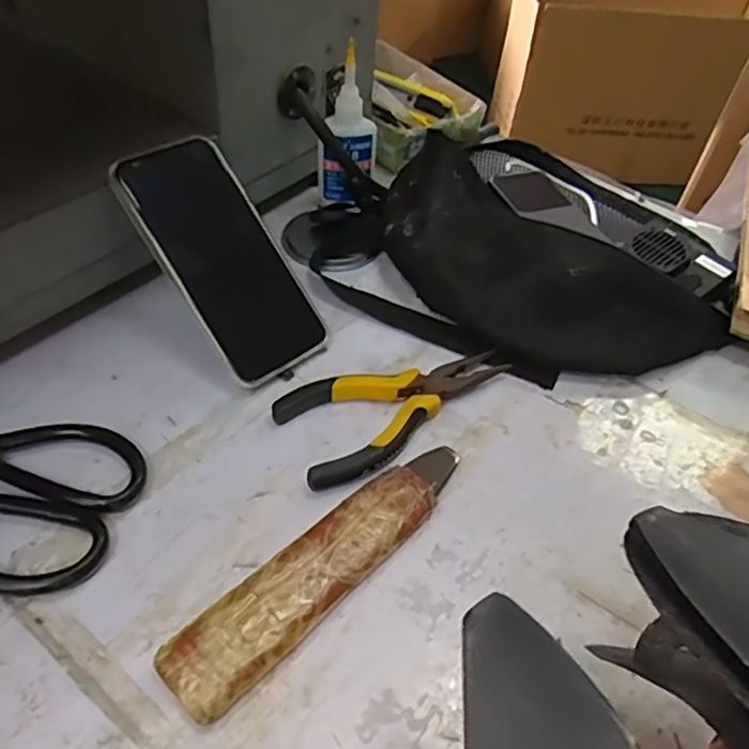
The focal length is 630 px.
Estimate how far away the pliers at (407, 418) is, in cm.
40.0
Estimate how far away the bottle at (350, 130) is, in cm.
50.6
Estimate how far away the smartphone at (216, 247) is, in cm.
41.3
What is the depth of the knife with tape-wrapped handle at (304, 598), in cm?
32.7
